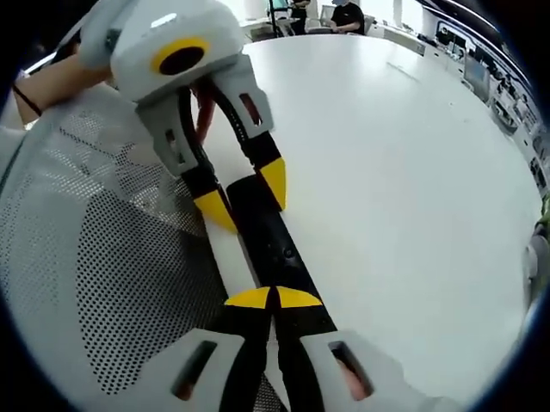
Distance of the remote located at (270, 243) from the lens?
Close to 5.7 inches.
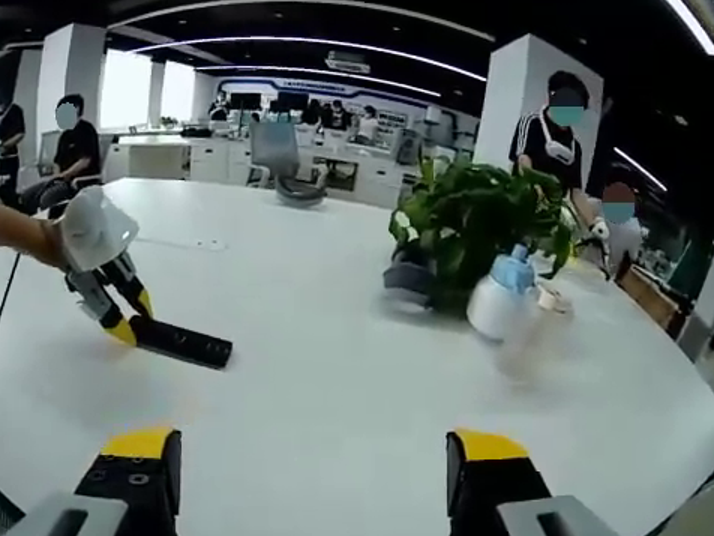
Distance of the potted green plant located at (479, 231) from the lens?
Close to 21.6 inches.
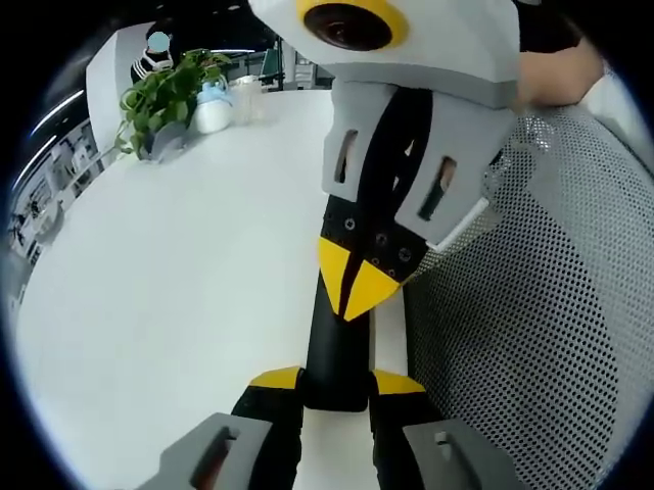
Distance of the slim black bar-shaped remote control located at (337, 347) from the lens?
Close to 5.2 inches.
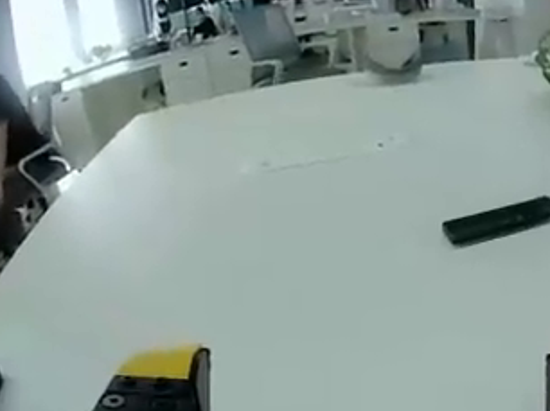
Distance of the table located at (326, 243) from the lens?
Close to 17.5 inches.
